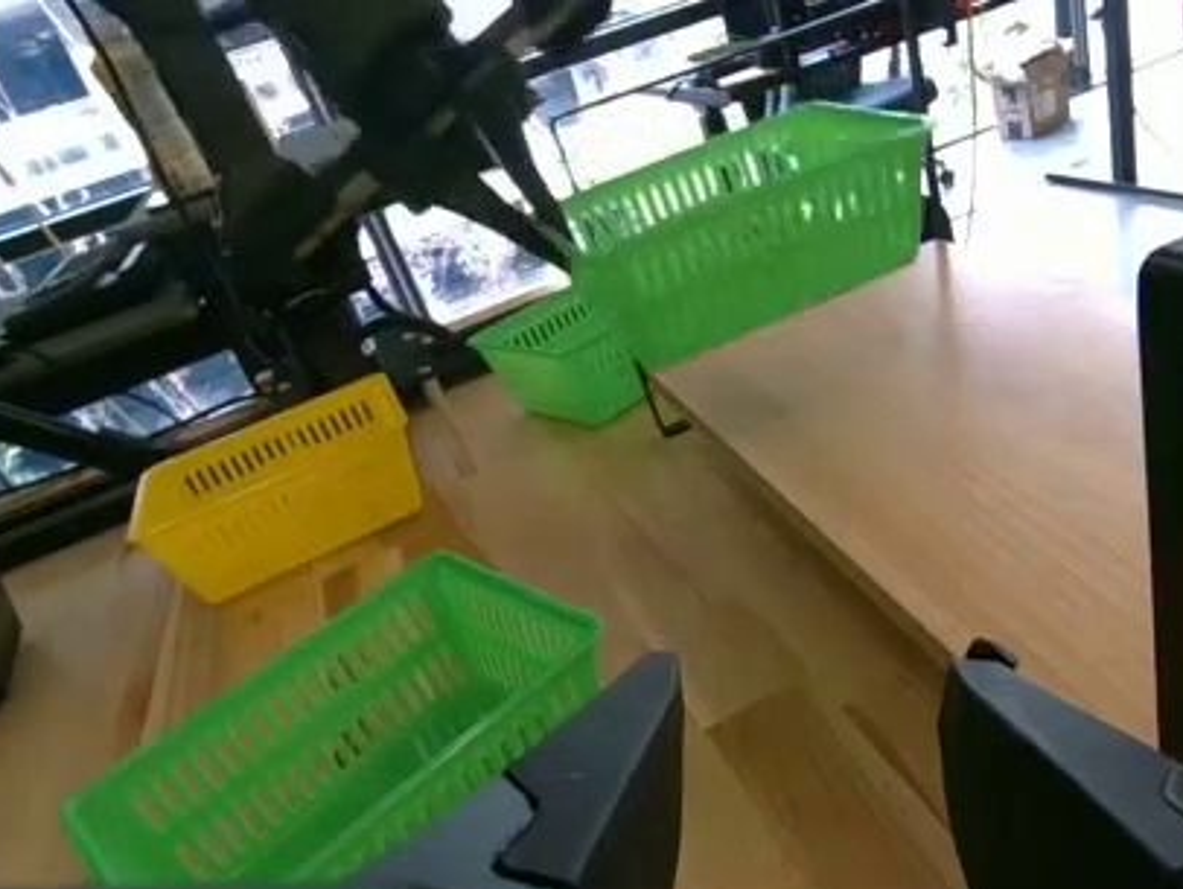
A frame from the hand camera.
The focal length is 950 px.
approx. length of the yellow basket at (292, 485) = 14.1 cm
depth at the green basket at (339, 753) = 35.3 cm
the yellow basket at (292, 485) to the green basket at (339, 753) straight line = 20.8 cm
